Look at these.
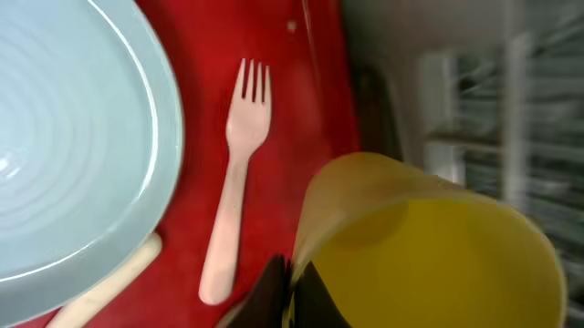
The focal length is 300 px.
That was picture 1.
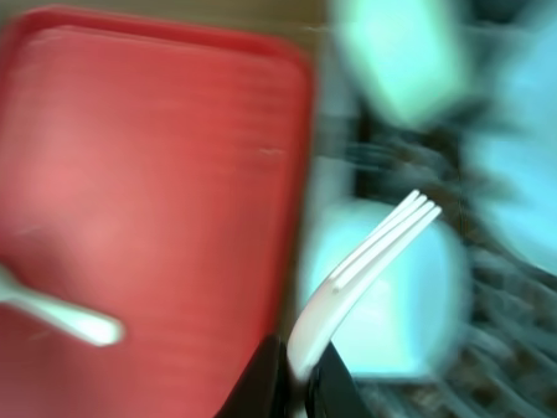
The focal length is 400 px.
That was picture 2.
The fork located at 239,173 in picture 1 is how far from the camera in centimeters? Around 18 centimetres
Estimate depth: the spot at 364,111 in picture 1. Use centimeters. Around 20 centimetres
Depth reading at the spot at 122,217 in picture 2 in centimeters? Around 36 centimetres
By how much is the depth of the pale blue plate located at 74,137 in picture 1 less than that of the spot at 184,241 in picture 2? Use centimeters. 21 centimetres
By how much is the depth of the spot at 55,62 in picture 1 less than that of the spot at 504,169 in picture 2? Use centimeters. 19 centimetres
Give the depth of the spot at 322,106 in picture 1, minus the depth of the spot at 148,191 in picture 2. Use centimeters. -17 centimetres
